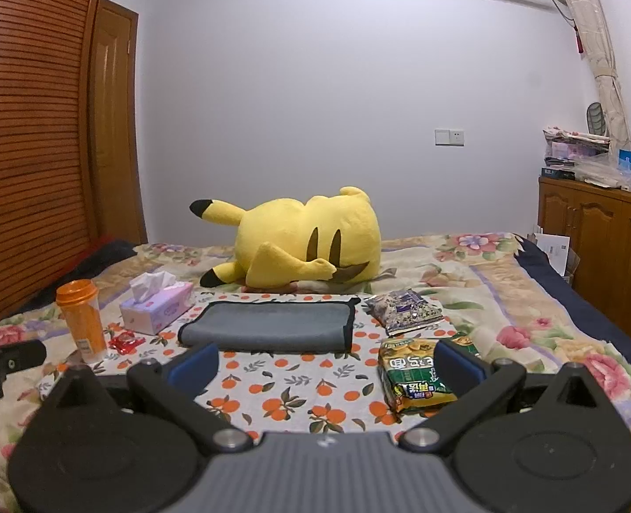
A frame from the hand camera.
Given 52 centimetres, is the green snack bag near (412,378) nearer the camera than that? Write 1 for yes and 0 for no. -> 1
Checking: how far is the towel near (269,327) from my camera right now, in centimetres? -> 56.0 centimetres
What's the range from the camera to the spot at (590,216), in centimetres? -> 109.3 centimetres
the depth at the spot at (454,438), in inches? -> 2.1 inches
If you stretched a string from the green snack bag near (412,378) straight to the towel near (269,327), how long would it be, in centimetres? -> 28.1 centimetres
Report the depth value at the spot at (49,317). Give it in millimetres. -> 597 millimetres
